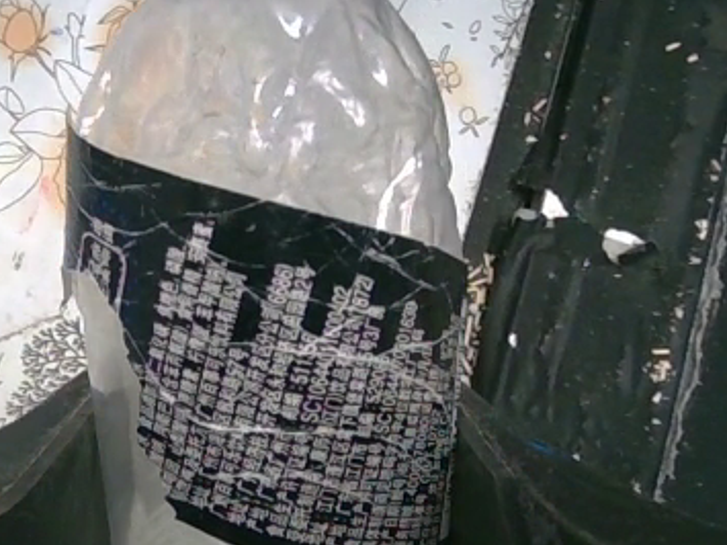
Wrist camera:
Of pixel 488,226 and pixel 283,496, which has the smaller depth?
Pixel 283,496.
Of pixel 500,375 and pixel 320,459, which has the smaller depth?
Pixel 320,459.
Quick one: depth of the bottle located at 271,193?
About 87 mm.
Can you tell how far pixel 396,431 is from the camera?
About 95 mm.
the depth at pixel 377,1?
About 101 mm.
Between the bottle located at 271,193 and pixel 373,308, what's the distance?
About 17 mm.
